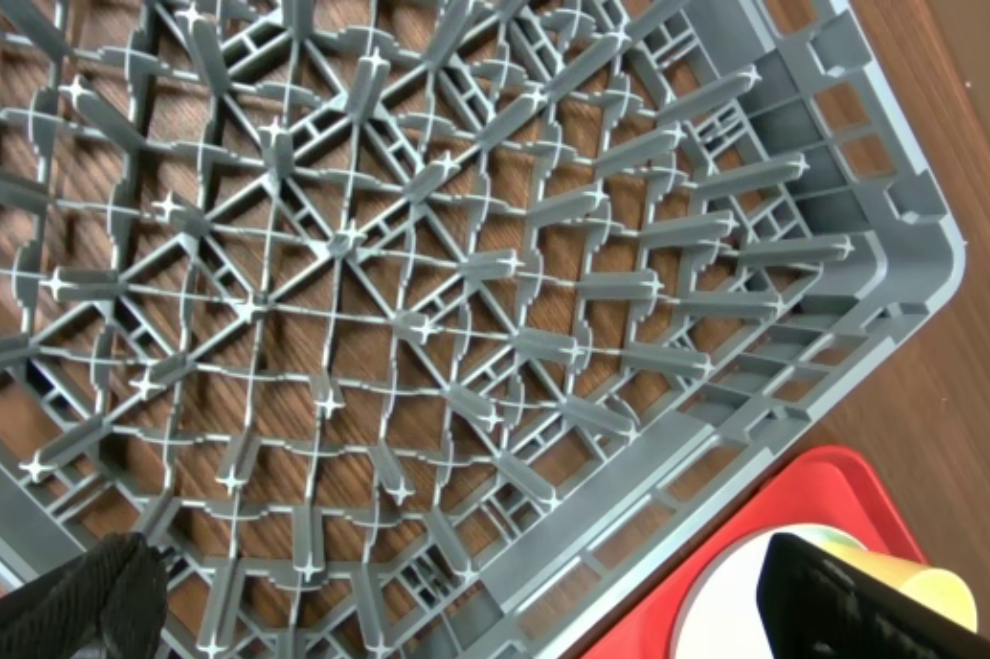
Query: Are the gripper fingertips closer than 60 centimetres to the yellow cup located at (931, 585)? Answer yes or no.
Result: Yes
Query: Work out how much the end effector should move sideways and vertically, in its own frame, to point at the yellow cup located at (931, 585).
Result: Right 27.9 centimetres; down 21.6 centimetres
